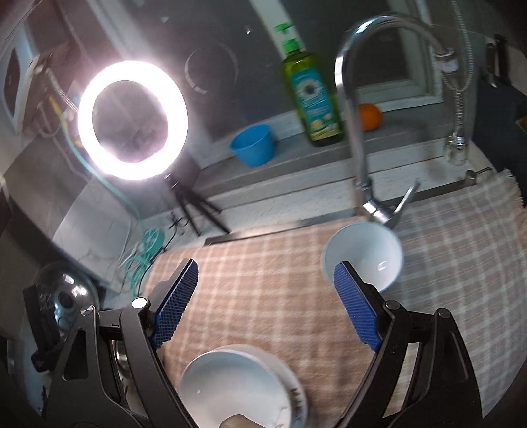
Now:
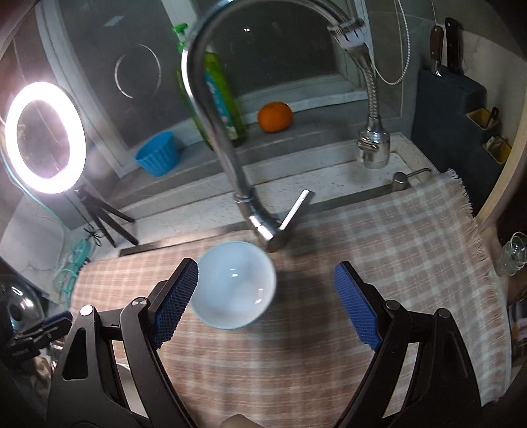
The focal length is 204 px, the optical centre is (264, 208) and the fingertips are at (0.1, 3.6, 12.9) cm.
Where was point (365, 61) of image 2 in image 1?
[456, 82]
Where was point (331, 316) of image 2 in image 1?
[431, 287]
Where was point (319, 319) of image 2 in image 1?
[423, 289]
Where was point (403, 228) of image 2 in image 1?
[476, 216]
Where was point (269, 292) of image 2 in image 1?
[397, 266]
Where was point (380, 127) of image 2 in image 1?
[462, 132]
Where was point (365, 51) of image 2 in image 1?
[458, 75]
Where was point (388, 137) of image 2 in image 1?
[468, 140]
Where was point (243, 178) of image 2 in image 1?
[365, 167]
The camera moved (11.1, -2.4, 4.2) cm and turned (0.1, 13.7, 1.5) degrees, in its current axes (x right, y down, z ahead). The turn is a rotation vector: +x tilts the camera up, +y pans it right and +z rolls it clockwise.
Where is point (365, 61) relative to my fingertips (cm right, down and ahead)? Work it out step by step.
In image 1: (456, 82)
Lens distortion: too large to triangulate
Depth ≈ 15.0 cm
Right of the camera ≈ 10.4 cm
Down from the camera ≈ -15.1 cm
Offset = (right, down, depth) - fingertips = (10.4, -15.1, 15.0) - (0.1, 3.6, 12.9) = (10.3, -18.7, 2.1) cm
Would the fingertips close on that exact spot? no
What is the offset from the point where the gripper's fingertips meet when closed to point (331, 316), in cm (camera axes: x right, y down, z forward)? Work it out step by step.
In image 1: (431, 287)
Lens distortion: too large to triangulate
Depth ≈ 21.4 cm
Right of the camera ≈ 8.2 cm
Down from the camera ≈ 13.3 cm
Offset = (right, down, depth) - fingertips = (8.2, 13.3, 21.4) - (0.1, 3.6, 12.9) = (8.1, 9.7, 8.5) cm
Would the fingertips close on that exact spot? no
